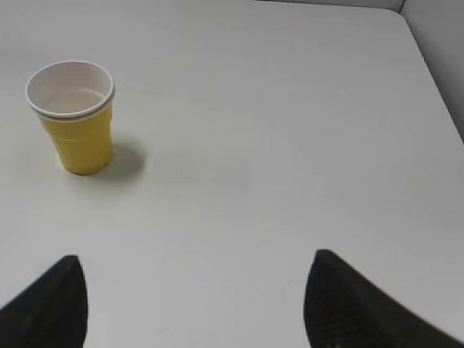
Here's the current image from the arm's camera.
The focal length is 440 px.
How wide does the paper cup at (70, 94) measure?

6.3 cm

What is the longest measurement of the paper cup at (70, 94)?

9.7 cm

